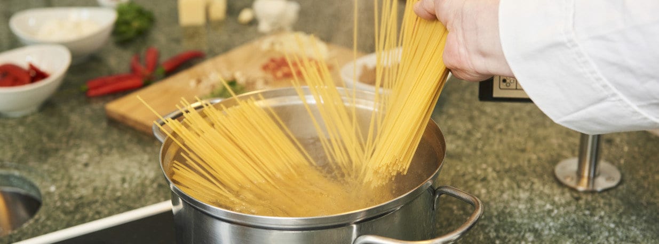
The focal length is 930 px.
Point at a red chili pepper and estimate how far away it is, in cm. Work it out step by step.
Pixel: (117, 86)
Edge pixels: (86, 94), (143, 81)
Span in pixels = √((143 − 86)² + (94 − 81)²) = 58 px
True span ≈ 7.8 cm
Distance = focal length × true span / span in pixels = 930 × 7.8 / 58 = 125.1 cm
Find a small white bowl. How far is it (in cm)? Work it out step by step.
Pixel: (359, 65)
Edge pixels: (341, 76), (449, 73)
Span in pixels = √((449 − 341)² + (76 − 73)²) = 108 px
True span ≈ 13.8 cm
Distance = focal length × true span / span in pixels = 930 × 13.8 / 108 = 118.8 cm
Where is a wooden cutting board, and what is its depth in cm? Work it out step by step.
Pixel: (201, 84)
Edge pixels: (106, 112), (350, 48)
Span in pixels = √((350 − 106)² + (112 − 48)²) = 252 px
True span ≈ 33.9 cm
Distance = focal length × true span / span in pixels = 930 × 33.9 / 252 = 125.1 cm
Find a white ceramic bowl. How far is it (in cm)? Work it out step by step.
Pixel: (76, 44)
Edge pixels: (9, 24), (111, 30)
Span in pixels = √((111 − 9)² + (30 − 24)²) = 102 px
True span ≈ 14.8 cm
Distance = focal length × true span / span in pixels = 930 × 14.8 / 102 = 134.9 cm
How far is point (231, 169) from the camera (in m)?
0.861
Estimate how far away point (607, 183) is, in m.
1.006
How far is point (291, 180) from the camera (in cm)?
88.0
